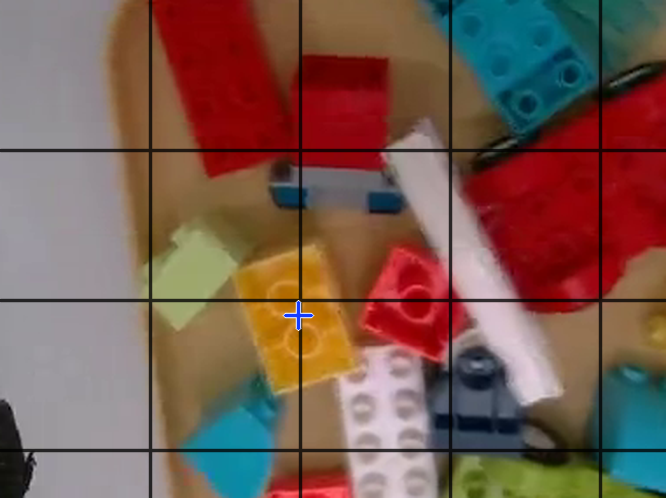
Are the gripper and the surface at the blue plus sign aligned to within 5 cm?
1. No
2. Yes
1.
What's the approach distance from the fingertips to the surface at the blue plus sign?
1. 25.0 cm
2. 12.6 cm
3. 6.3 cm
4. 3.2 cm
2.
